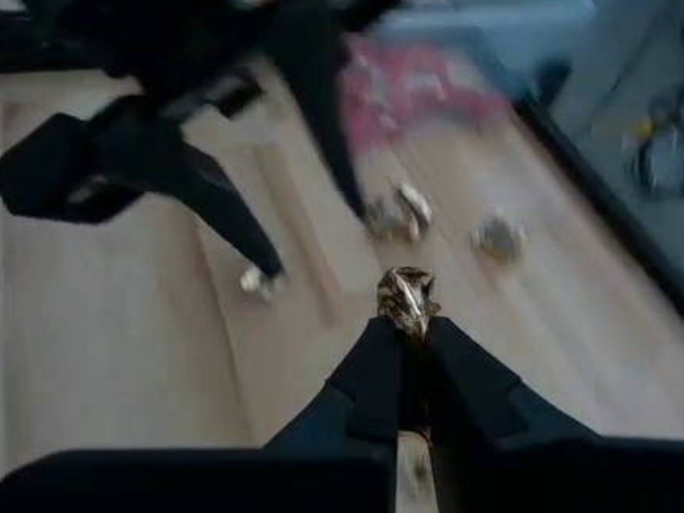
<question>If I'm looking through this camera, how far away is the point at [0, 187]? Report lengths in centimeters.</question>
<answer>Roughly 19.7cm.</answer>
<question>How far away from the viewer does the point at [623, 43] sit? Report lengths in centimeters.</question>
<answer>Roughly 271.3cm.</answer>
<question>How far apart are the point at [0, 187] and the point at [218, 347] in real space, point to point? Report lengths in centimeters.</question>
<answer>Roughly 18.9cm.</answer>
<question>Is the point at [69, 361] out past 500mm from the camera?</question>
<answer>No.</answer>
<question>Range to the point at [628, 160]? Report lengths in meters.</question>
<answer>Roughly 2.062m.</answer>
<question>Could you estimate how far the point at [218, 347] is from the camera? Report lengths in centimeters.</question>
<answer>Roughly 35.6cm.</answer>
